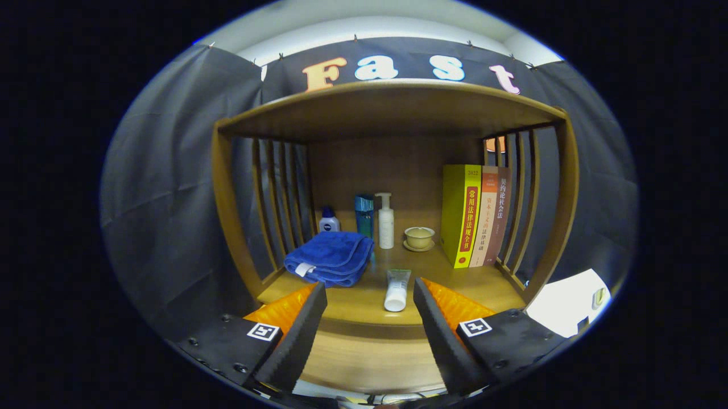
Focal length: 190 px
Which object, the point at (496, 112) or the point at (482, 294), has more distance to the camera?
The point at (482, 294).
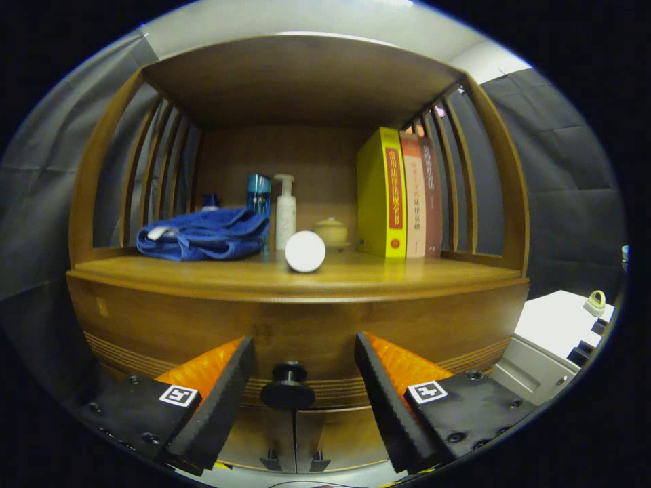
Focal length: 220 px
Which object, the point at (361, 157) or the point at (265, 311), has more distance to the camera?
The point at (361, 157).
